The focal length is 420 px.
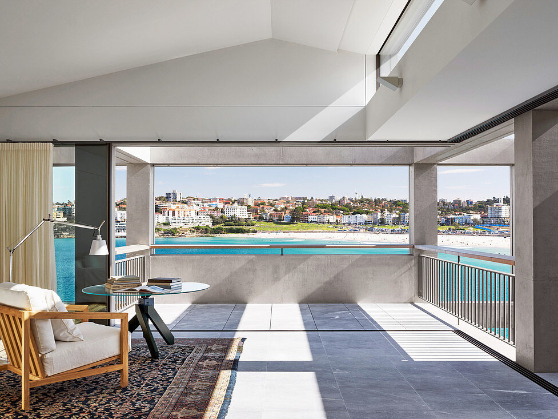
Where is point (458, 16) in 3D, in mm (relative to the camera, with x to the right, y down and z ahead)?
(1091, -1171, 2553)

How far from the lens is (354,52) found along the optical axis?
5027mm

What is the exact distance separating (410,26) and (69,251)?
14.3 ft

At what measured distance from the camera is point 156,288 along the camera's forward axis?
13.5 ft

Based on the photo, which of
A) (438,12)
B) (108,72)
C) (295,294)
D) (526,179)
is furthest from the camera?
(295,294)

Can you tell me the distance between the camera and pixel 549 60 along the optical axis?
2544mm

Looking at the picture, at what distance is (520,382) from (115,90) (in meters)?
5.05

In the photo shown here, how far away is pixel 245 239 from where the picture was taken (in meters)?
7.54

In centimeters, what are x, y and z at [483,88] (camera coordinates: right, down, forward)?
(154, -91, 315)

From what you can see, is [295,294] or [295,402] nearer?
[295,402]

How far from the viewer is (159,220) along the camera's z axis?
7300 millimetres

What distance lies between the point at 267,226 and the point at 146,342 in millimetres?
3709

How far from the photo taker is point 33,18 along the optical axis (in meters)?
3.53

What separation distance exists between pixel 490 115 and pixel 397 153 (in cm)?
288

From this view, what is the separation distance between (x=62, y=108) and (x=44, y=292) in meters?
2.71

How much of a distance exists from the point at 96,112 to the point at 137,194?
2.28 metres

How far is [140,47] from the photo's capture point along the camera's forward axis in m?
4.50

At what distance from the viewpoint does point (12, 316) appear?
3.00 m

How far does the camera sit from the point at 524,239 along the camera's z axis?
3719mm

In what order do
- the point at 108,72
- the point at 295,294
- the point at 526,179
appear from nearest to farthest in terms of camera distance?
the point at 526,179
the point at 108,72
the point at 295,294

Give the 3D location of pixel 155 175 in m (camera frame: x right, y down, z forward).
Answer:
(-2.13, -0.59, 7.25)

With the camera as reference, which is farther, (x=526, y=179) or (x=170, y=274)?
(x=170, y=274)

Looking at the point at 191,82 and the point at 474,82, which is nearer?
the point at 474,82
